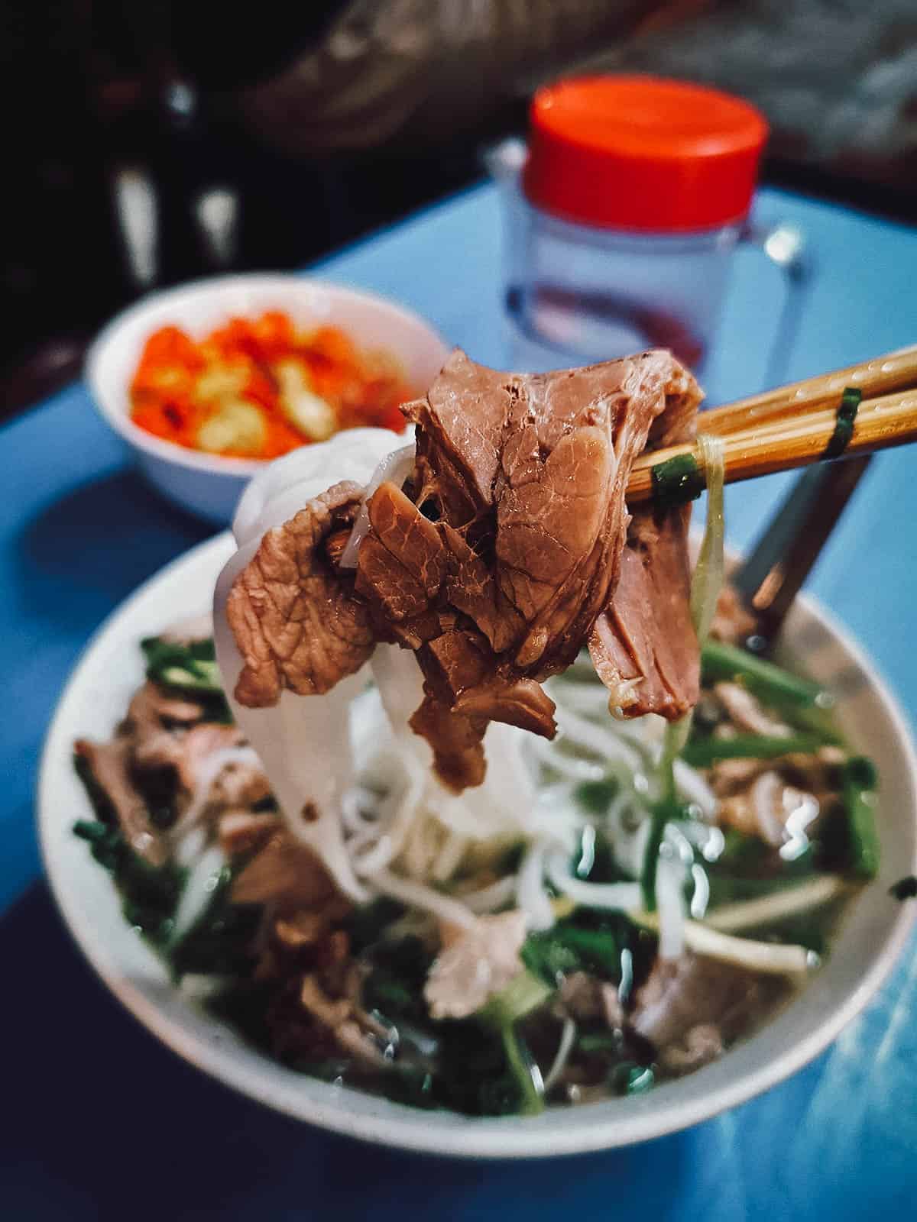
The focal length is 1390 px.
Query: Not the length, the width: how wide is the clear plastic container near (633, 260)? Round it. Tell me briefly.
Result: Just about 0.11 m.
